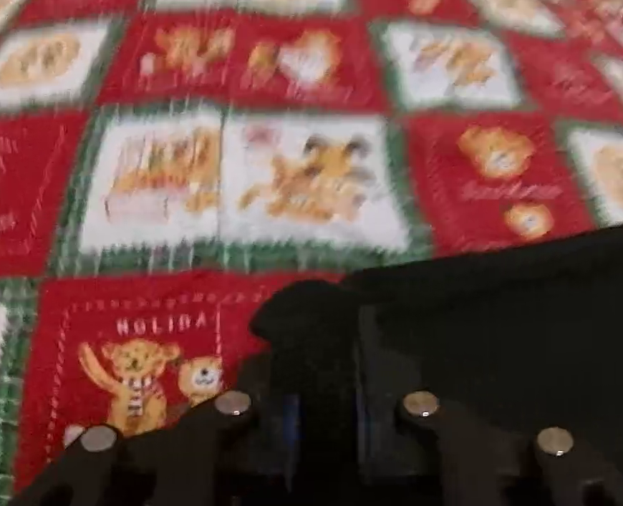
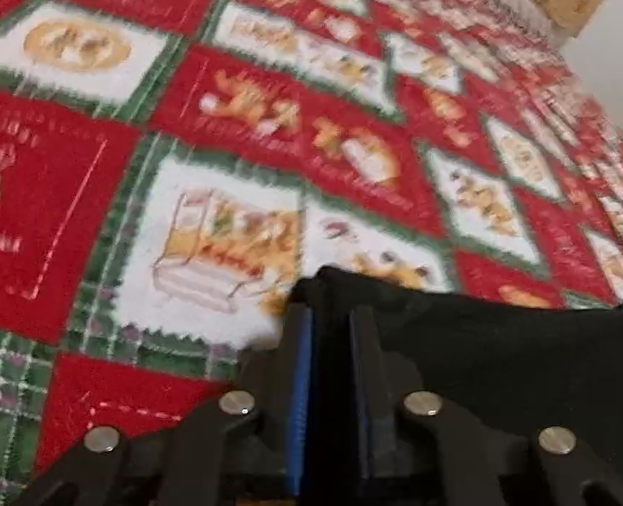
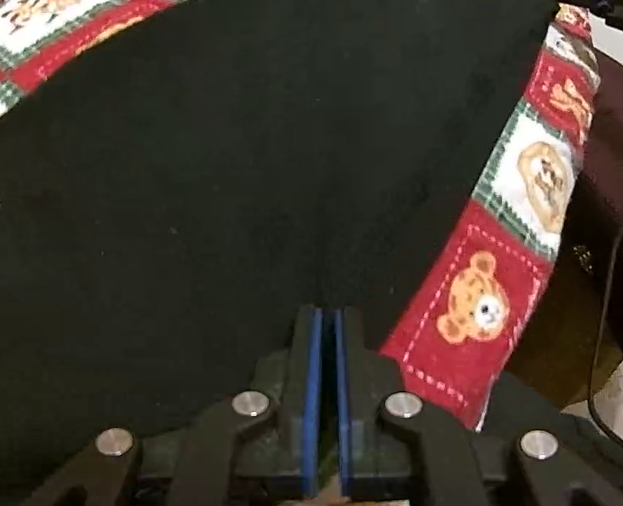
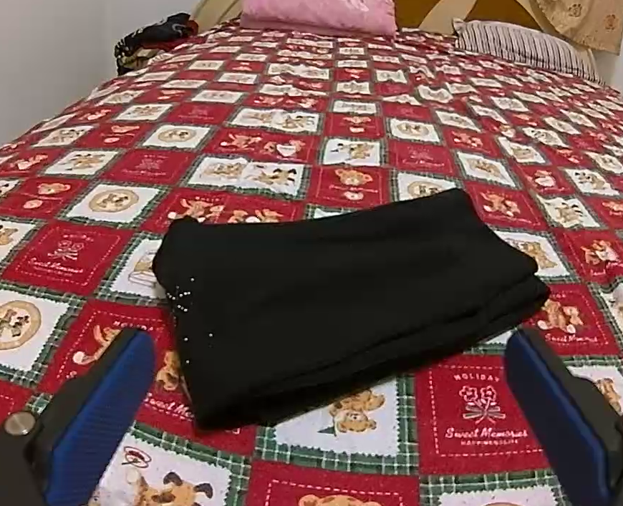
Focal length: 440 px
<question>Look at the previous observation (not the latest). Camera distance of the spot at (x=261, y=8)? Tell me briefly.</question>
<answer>0.190 metres, roughly.</answer>
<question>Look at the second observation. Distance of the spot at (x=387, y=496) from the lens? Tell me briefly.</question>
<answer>0.071 metres from the camera.</answer>
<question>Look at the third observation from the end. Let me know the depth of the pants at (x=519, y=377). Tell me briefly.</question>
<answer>Around 0.165 metres.</answer>
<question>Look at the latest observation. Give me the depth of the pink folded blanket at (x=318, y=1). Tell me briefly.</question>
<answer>It's roughly 1.377 metres from the lens.</answer>
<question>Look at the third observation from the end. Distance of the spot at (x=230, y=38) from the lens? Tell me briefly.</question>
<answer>Somewhere near 0.246 metres.</answer>
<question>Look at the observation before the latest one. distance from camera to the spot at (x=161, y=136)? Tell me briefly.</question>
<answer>0.143 metres, roughly.</answer>
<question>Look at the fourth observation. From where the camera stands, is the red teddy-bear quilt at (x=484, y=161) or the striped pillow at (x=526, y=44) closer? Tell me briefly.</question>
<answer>The red teddy-bear quilt is closer.</answer>
